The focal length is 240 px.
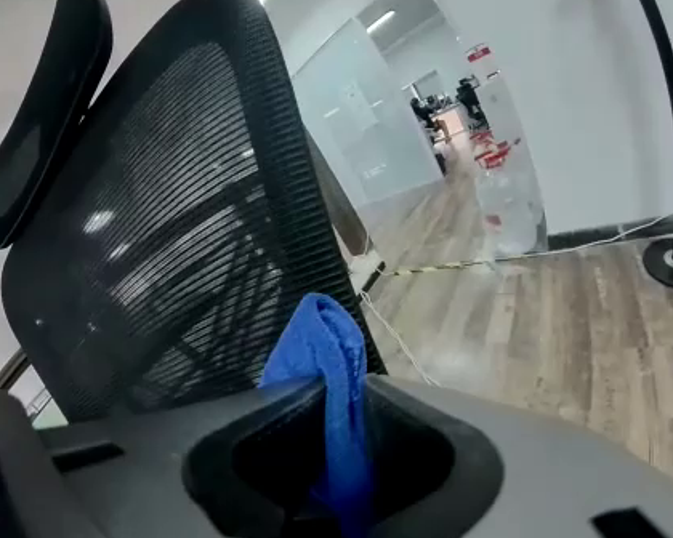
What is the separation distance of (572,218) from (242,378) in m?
1.336

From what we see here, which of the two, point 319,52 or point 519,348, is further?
point 319,52

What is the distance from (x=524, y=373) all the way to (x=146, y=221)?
1.016 m

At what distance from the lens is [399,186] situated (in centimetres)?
336.6

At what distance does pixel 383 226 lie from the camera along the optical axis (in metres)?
2.601

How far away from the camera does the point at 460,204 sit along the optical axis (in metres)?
1.982

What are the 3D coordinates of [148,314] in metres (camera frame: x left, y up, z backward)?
(0.164, -0.041, -0.182)

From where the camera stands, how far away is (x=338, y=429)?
0.095 meters

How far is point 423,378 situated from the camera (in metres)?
0.895

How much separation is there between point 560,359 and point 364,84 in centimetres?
341.6

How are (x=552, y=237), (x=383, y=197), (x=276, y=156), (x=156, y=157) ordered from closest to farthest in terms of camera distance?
(x=276, y=156) < (x=156, y=157) < (x=552, y=237) < (x=383, y=197)

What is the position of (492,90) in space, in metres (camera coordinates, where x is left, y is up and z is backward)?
(-1.199, 1.378, -1.392)

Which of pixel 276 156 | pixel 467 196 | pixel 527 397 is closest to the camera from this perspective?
pixel 276 156

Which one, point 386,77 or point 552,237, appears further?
point 386,77

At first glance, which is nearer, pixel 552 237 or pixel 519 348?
pixel 519 348

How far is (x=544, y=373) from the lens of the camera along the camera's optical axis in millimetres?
617

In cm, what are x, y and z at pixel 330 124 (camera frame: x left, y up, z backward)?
(9.9, 217.4, -329.5)

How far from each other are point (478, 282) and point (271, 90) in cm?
128.4

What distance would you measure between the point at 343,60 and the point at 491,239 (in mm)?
3007

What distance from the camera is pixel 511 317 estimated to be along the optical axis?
33.89 inches

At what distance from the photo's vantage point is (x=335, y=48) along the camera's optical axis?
2.486m

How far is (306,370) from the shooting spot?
106 mm

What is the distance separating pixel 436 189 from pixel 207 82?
9.744ft
